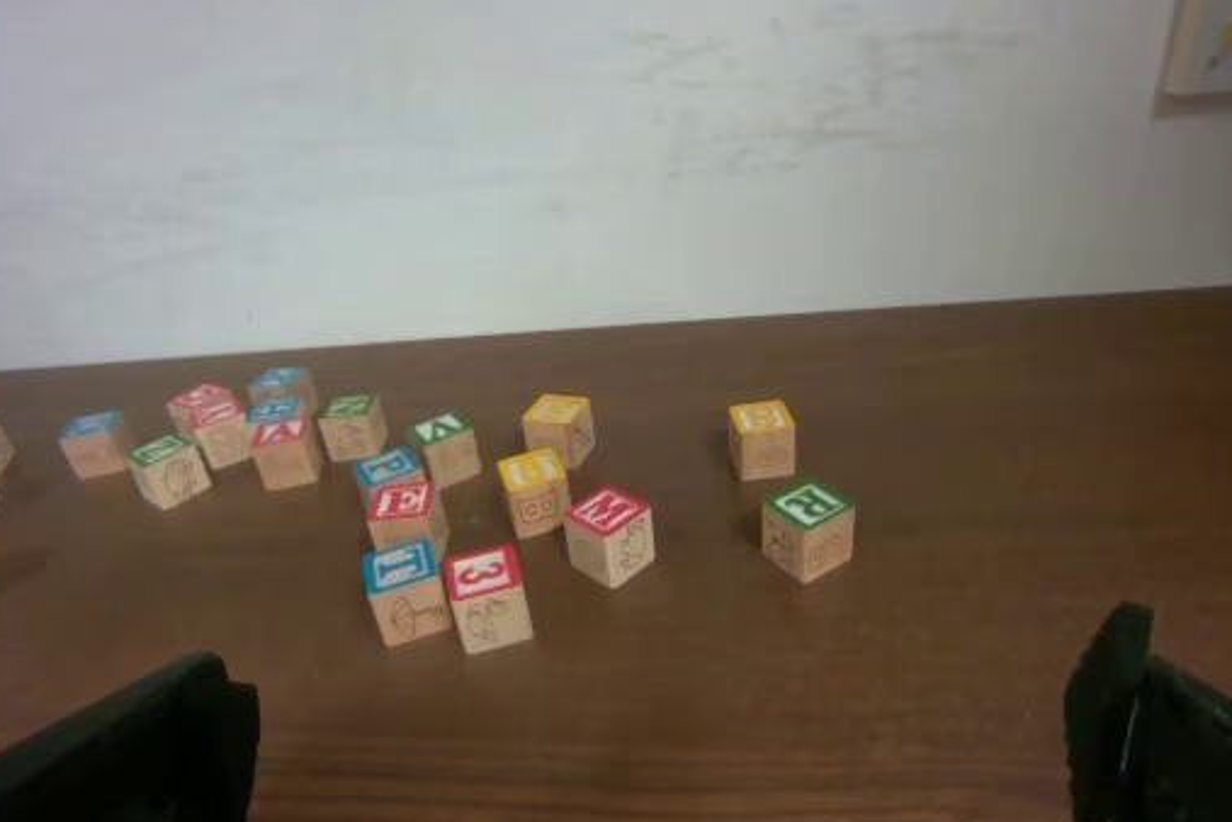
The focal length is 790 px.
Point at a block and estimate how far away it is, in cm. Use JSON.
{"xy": [487, 589], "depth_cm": 32.8}
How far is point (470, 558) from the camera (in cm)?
34.2
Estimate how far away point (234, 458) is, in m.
0.493
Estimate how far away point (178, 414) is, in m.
0.503
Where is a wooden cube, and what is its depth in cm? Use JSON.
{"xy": [810, 514], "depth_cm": 34.6}
